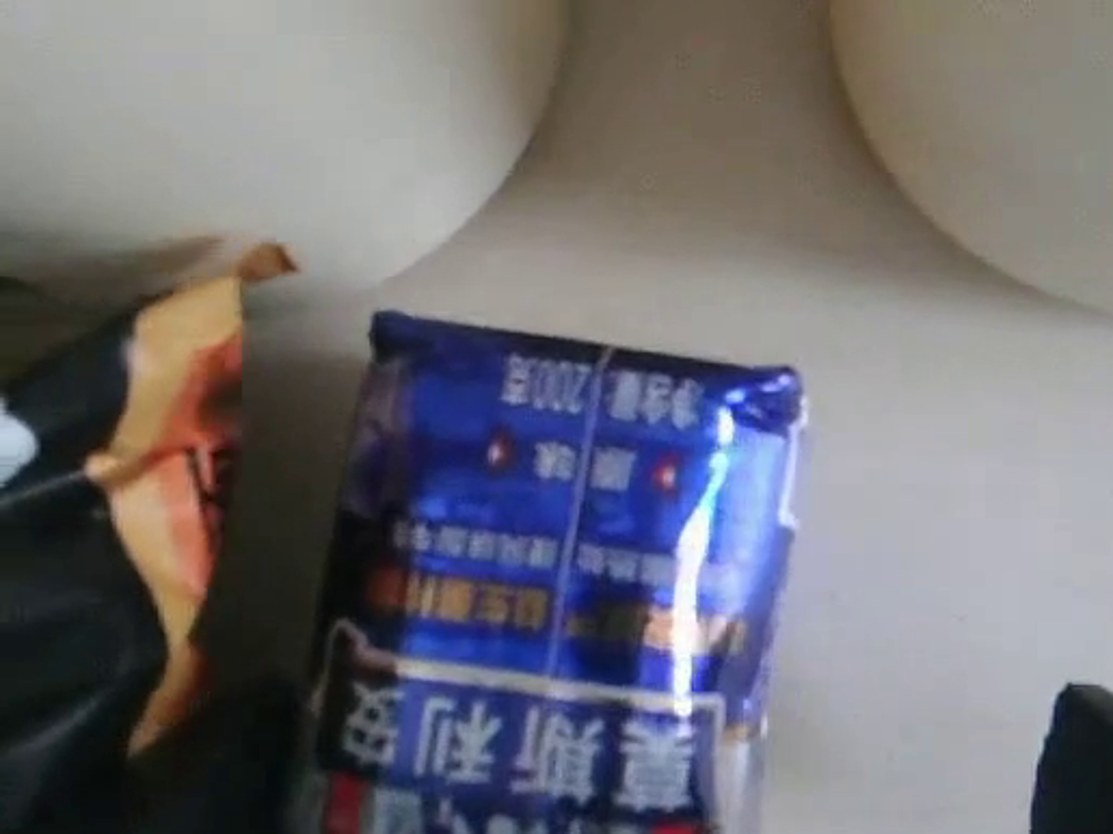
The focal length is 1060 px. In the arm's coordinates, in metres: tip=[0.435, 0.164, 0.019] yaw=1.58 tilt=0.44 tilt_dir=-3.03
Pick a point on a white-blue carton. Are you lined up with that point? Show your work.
White-blue carton: at (552, 562)
Going straight down, the gripper lands at: (680, 754)
Gap right in the picture ~ -0.012 m
Gap up in the picture ~ 0.021 m
Picture right, in the arm's axes = (cos(yaw), sin(yaw)) = (cos(1.58), sin(1.58)) = (-0.009, 1.000)
Picture up, in the arm's axes = (-sin(yaw), cos(yaw)) = (-1.000, -0.009)
Move = gap right * picture right + gap up * picture up = -0.012 * (-0.009, 1.000) + 0.021 * (-1.000, -0.009) = (-0.021, -0.012) m
Goal = tip + move = (0.435, 0.164) + (-0.021, -0.012) = (0.414, 0.152) m
Distance to move = sqrt((-0.021)**2 + (-0.012)**2) = 0.024 m
Lined up (within 0.02 m)? 0.024 >= 0.02, so no
